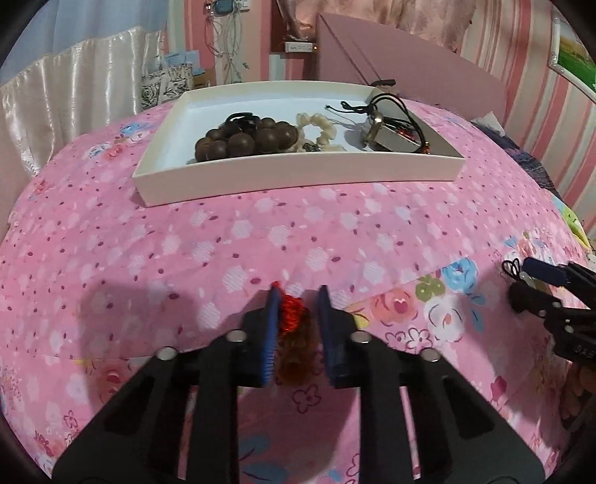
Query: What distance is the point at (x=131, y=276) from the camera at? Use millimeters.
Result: About 125 millimeters from the camera.
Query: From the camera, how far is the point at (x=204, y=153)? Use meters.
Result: About 0.164 meters from the camera.
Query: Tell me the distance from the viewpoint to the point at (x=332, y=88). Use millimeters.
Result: I'd estimate 329 millimeters.
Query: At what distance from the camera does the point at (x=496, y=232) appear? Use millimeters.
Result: Around 174 millimeters.
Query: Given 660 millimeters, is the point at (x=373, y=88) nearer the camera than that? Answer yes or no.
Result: Yes
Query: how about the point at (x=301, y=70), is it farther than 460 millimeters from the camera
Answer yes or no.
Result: Yes
